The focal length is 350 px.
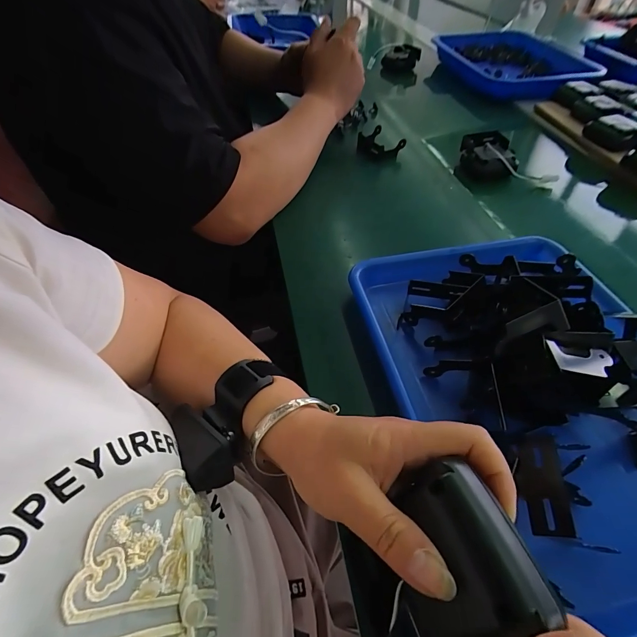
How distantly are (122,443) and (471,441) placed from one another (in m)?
0.178

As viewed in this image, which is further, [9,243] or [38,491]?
[9,243]

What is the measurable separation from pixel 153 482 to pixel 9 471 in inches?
2.49

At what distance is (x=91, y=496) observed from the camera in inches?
6.42

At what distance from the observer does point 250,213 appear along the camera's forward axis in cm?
43.6

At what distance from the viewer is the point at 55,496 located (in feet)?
0.504

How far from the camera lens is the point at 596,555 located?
0.229 m

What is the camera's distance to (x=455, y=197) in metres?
0.544

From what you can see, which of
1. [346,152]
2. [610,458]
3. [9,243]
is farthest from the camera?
[346,152]

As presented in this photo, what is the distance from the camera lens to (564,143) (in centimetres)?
64.7

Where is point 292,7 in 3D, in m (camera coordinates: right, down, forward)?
(-0.089, -1.055, 1.177)

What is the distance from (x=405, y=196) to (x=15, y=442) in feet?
1.791

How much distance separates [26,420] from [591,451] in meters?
0.366

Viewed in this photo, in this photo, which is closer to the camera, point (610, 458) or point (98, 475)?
point (98, 475)

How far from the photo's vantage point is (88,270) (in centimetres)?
22.3

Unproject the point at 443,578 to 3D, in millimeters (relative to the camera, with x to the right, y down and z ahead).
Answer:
(51, 105, 140)

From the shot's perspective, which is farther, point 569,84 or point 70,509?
point 569,84

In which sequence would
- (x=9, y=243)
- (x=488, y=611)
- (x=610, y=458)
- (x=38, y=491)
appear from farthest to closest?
(x=610, y=458)
(x=9, y=243)
(x=38, y=491)
(x=488, y=611)

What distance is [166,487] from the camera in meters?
0.190

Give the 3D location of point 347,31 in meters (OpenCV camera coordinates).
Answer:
(0.045, -0.440, 0.532)

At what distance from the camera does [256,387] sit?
9.49 inches

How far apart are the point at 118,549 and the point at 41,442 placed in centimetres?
6.2

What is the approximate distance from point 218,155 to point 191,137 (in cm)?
3.3
